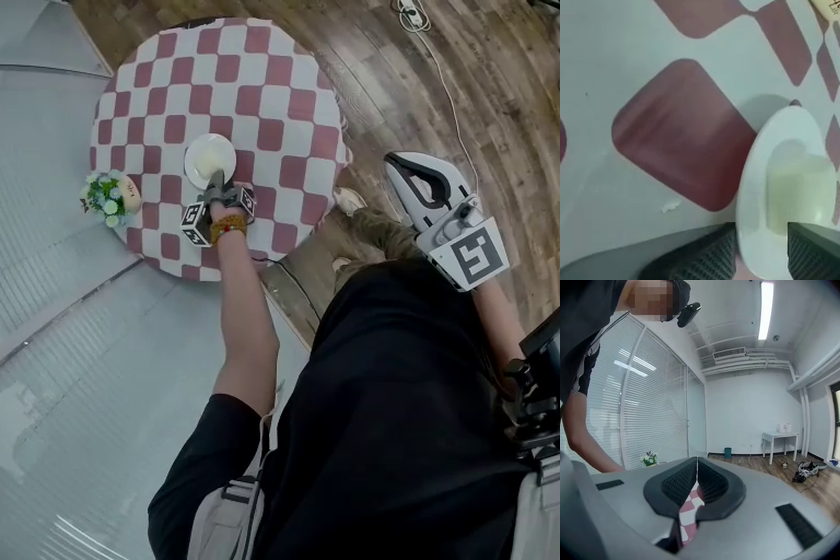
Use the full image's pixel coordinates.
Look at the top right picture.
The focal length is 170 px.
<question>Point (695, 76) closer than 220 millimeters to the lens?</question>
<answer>yes</answer>
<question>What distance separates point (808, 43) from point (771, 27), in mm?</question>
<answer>around 73 millimeters</answer>
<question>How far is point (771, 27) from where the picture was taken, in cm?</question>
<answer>around 13.1 centimeters</answer>
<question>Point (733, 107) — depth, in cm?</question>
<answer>around 11.5 centimeters</answer>
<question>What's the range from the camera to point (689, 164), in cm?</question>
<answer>around 9.9 centimeters</answer>
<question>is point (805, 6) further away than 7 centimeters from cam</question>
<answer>yes</answer>
